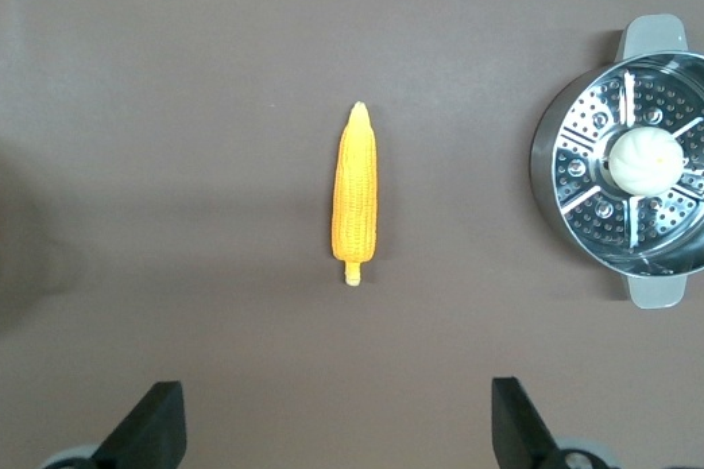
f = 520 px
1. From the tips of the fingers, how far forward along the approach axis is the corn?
41 centimeters.
